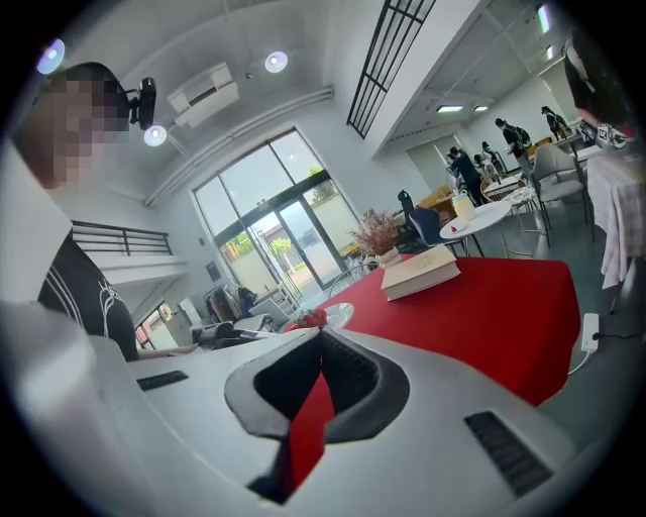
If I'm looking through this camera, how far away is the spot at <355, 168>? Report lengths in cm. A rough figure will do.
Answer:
351 centimetres.
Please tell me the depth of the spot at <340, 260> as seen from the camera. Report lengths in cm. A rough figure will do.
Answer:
375 centimetres.
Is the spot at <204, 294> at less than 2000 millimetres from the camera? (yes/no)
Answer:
No.
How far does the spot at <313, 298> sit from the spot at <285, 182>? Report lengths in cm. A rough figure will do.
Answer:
304 centimetres.
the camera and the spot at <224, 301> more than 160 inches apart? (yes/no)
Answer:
No.
